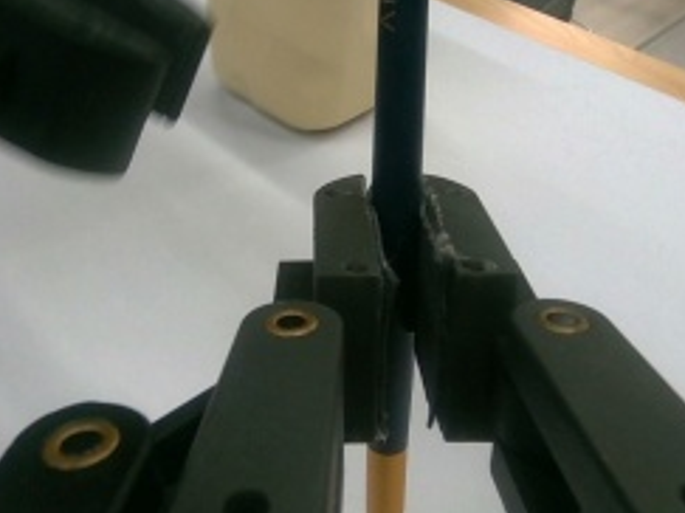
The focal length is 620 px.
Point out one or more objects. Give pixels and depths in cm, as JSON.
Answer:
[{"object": "pencil", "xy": [398, 80], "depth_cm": 9.5}]

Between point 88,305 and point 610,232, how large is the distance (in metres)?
0.216

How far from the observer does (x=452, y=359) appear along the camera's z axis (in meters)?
0.082

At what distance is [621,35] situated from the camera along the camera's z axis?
220.9 centimetres

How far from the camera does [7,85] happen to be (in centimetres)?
9.3

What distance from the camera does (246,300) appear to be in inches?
8.75

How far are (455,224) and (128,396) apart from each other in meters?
0.138

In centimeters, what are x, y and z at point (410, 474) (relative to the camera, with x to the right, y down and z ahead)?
(2.0, 6.4, 18.1)

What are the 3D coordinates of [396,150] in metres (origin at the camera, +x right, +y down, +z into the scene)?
(0.009, -0.017, 0.099)

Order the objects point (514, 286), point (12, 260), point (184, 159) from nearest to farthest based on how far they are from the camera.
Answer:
1. point (514, 286)
2. point (12, 260)
3. point (184, 159)

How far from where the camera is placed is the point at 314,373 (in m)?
0.065

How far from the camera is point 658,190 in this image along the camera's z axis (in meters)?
0.297

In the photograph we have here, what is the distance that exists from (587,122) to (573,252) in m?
0.113

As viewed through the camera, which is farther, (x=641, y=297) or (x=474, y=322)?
(x=641, y=297)

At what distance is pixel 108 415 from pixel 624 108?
14.21 inches

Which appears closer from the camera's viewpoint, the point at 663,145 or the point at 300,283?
the point at 300,283

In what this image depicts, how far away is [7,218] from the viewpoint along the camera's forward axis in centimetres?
24.0

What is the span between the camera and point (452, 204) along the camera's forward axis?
0.100 metres
